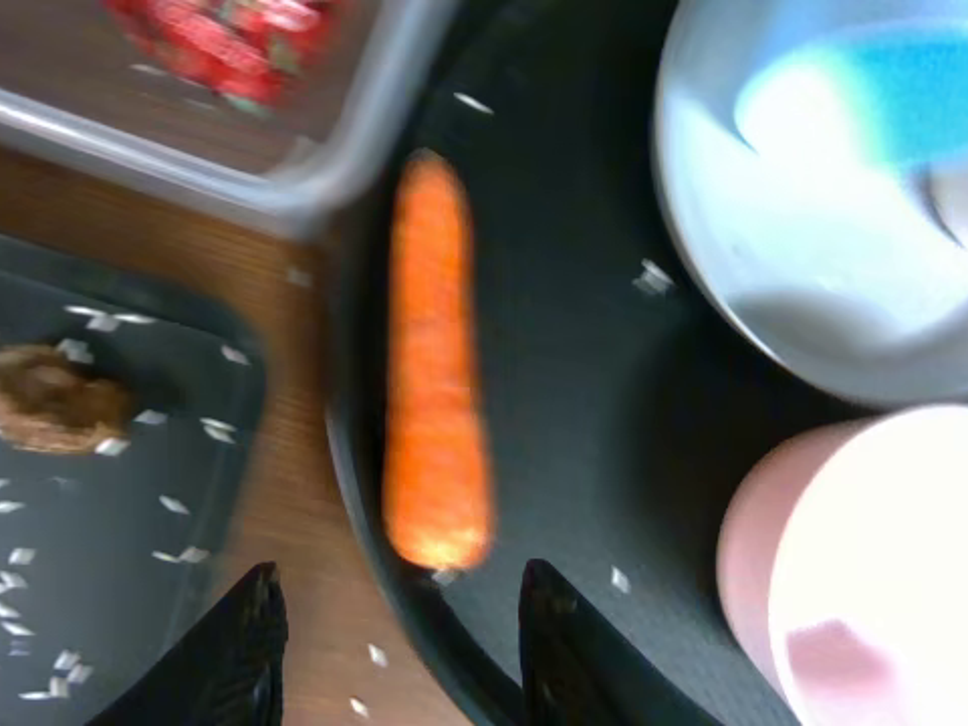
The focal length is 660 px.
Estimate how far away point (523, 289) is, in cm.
22.9
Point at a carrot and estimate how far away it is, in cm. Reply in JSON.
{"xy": [438, 497], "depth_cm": 19.5}
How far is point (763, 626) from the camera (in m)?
0.199
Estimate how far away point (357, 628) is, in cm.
22.4
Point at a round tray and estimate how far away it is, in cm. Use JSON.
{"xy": [640, 406], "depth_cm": 23.4}
